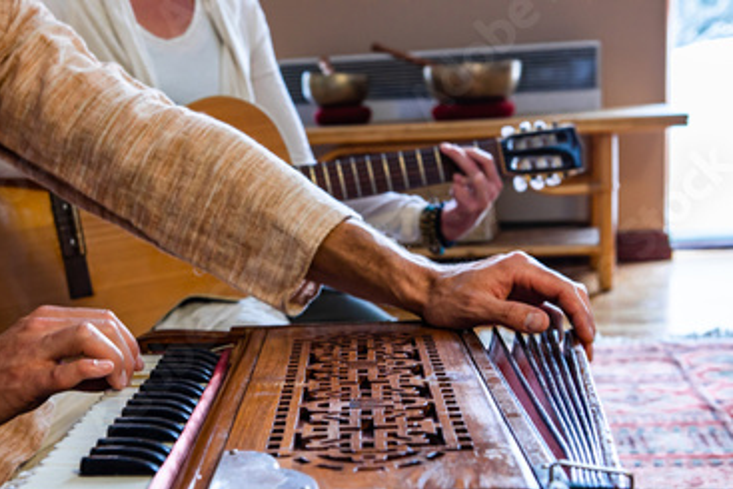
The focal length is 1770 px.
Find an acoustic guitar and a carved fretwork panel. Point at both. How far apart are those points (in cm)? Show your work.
Acoustic guitar: at (130, 266), depth ~ 229.0 cm
Carved fretwork panel: at (380, 414), depth ~ 126.1 cm
Offset in the image plane ~ 27.8 cm
Depth offset = 229.0 - 126.1 = 102.9 cm
Total distance = sqrt(offset in the image plane**2 + depth offset**2) = sqrt(27.8**2 + 102.9**2) = 106.6 cm
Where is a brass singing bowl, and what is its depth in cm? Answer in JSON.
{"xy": [472, 80], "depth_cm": 355.7}
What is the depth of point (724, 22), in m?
3.84
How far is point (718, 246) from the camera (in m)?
4.00
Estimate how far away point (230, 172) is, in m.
1.50
